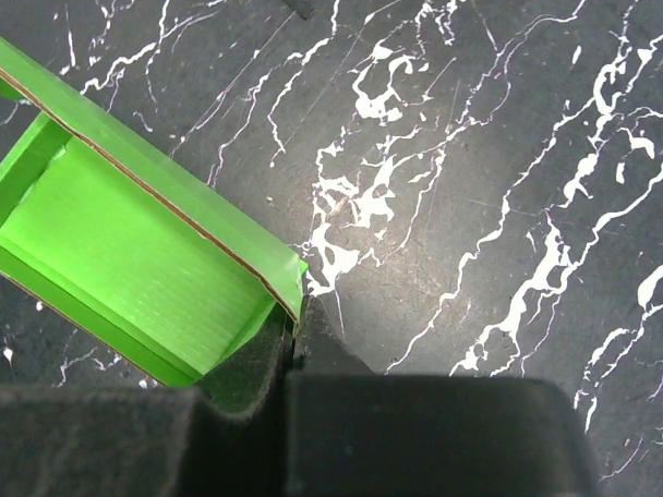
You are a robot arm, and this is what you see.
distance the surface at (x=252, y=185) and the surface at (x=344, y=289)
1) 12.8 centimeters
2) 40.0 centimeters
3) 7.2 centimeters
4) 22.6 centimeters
3)
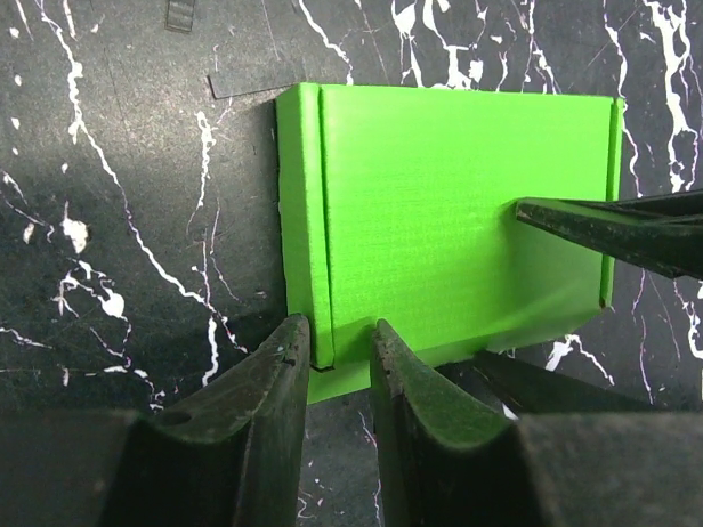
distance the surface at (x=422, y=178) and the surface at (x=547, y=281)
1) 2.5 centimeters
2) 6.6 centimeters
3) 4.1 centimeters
2)
